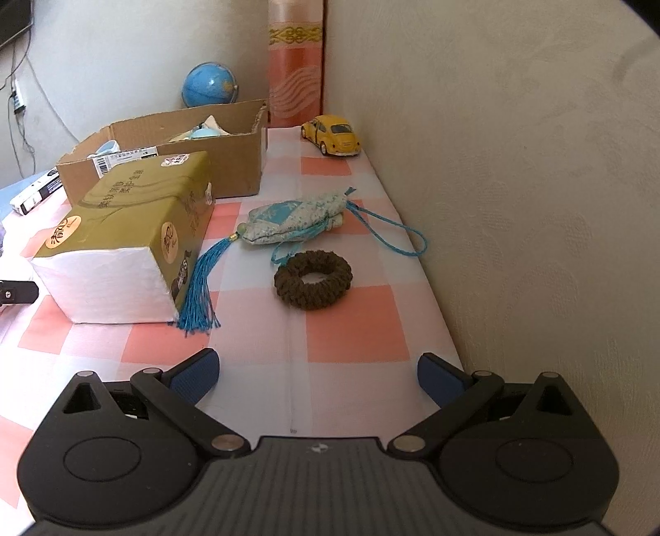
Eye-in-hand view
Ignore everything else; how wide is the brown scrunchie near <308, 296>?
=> 45 mm
